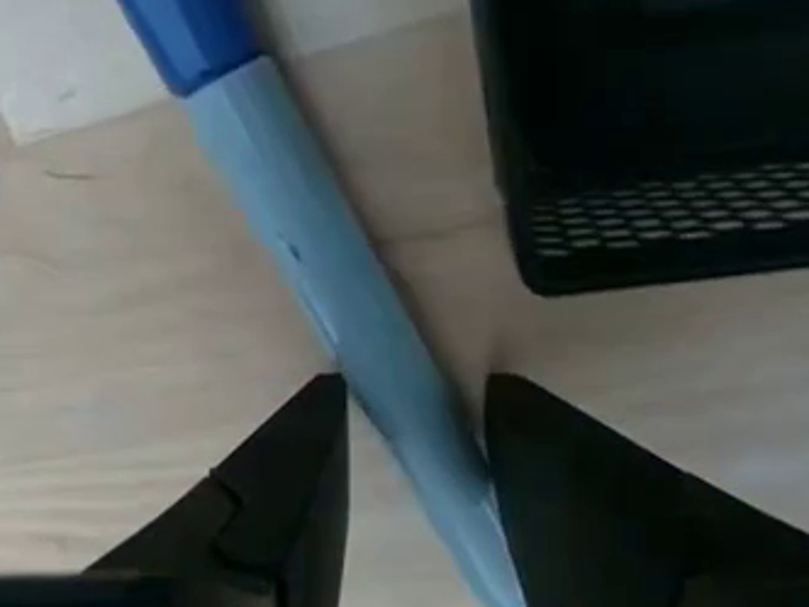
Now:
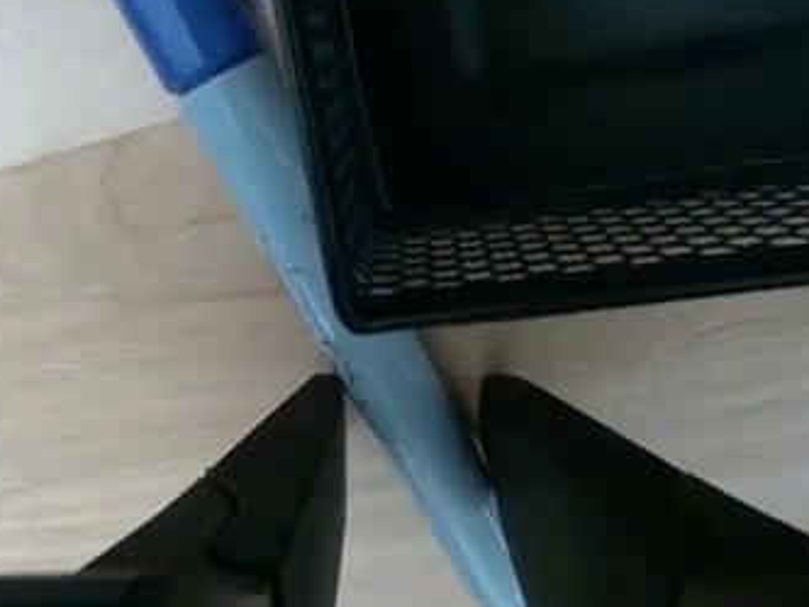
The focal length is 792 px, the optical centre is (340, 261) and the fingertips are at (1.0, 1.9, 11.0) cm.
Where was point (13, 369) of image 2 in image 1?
[124, 320]
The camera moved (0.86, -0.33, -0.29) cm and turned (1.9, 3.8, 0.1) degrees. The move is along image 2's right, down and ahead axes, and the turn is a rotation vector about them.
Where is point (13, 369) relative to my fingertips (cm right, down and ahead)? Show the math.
Same point in image 1: (124, 320)
Lens distortion: small
Without the rotation = (124, 320) rotated by (-1.9, -3.8, -0.1) degrees = (66, 348)
Shift in x = 66 - 13 = 53 px
Pixels from centre = 66 - 340 = -274 px
Depth = (focal length * move right - pixels from centre * move ahead) / shift = (792 * 0.86 - (-274) * (-0.29)) / 53 = (681.12 - 79.46) / 53 = 601.66 / 53 = 11.4 cm
Right of the camera = (x - centre x) * depth / focal length = (13 - 340) * 11.4 / 792 = -4.7 cm
Down from the camera = (y - centre y) * depth / focal length = (369 - 261) * 11.4 / 792 = 1.6 cm
Offset = (right, down, depth) - fingertips = (-4.7, 1.6, 11.4) - (1.0, 1.9, 11.0) = (-5.7, -0.3, 0.4) cm
If I closed now, would that point be between the fingertips? no
